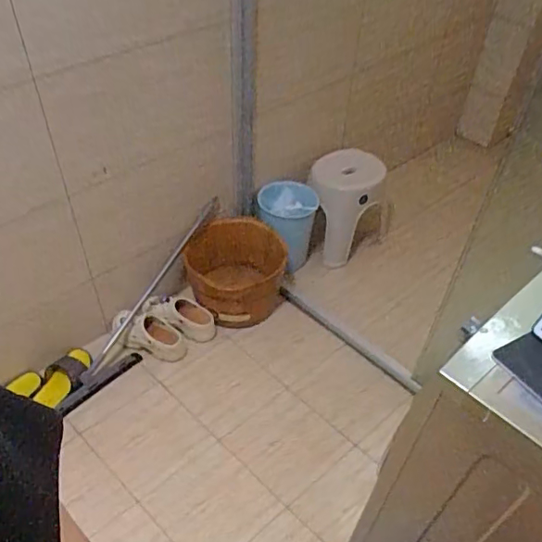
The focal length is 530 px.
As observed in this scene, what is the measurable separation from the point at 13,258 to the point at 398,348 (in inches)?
52.88

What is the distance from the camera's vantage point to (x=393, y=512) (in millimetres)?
1052

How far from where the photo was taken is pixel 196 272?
6.250ft

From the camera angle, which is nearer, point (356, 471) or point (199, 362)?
point (356, 471)

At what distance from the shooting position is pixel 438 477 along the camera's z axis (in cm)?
89.1

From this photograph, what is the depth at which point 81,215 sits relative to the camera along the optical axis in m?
1.784

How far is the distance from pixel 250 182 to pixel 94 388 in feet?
3.039

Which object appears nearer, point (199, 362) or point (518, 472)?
point (518, 472)

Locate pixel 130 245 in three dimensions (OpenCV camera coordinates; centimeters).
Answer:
(-49.2, -6.2, 192.2)

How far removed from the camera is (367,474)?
4.960ft

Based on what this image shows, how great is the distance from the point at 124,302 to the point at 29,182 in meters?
0.507

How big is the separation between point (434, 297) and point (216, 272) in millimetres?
865

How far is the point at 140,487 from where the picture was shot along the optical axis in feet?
4.866

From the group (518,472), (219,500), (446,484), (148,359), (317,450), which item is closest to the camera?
(518,472)

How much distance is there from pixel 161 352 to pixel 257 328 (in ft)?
1.188

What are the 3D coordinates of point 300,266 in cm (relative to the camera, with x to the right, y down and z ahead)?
(12.1, 0.9, 223.2)

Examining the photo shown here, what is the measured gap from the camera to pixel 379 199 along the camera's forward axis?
2264mm

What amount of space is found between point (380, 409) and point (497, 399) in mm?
986

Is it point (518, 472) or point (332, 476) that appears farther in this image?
point (332, 476)

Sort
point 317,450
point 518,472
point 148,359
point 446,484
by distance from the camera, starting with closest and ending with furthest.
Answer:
point 518,472
point 446,484
point 317,450
point 148,359

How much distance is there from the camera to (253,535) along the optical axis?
4.427 feet

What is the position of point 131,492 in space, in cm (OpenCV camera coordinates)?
(-41.2, 65.7, 146.5)

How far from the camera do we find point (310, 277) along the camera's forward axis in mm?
2202
